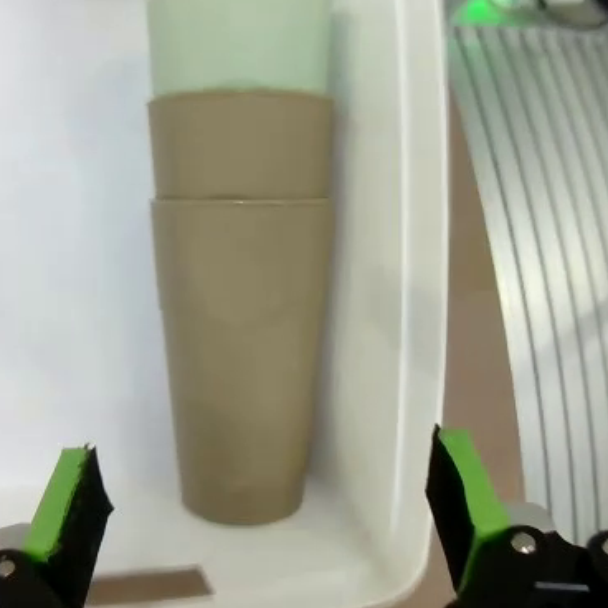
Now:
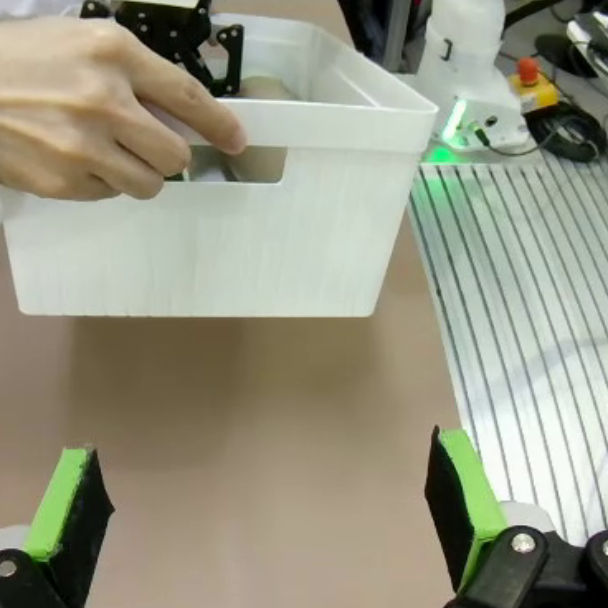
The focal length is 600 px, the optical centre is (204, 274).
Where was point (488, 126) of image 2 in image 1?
out of view
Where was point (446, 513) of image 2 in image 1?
on the gripper
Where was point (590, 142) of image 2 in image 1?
out of view
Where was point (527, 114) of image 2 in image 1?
out of view
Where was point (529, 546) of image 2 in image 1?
on the gripper
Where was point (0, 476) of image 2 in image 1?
out of view
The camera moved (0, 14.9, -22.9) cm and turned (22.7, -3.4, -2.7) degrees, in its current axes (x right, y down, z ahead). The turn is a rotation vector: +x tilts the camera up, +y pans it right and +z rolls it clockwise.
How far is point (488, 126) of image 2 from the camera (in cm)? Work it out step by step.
In image 1: out of view, so can't triangulate
Estimated depth ≈ 88.1 cm
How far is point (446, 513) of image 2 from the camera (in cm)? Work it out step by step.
In image 1: it moves with the camera, so can't triangulate
Estimated depth ≈ 11.0 cm
